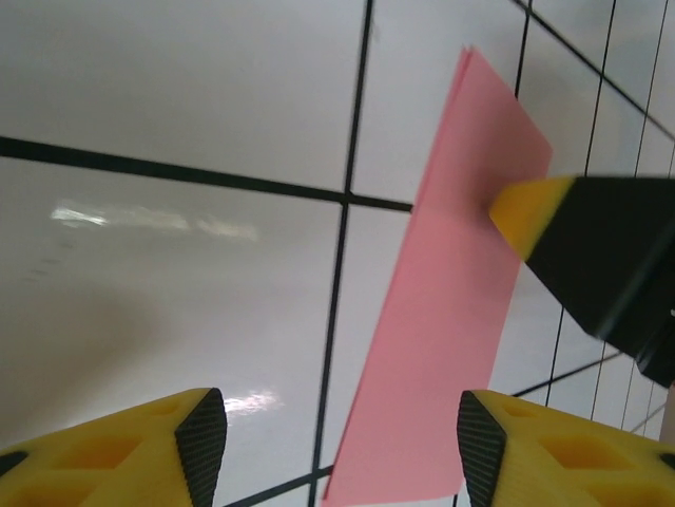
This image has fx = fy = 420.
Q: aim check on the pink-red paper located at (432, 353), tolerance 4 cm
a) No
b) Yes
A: a) No
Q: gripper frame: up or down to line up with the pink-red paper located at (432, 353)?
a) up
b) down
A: b) down
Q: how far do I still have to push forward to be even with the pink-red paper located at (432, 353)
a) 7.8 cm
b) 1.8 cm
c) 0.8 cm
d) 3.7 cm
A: a) 7.8 cm
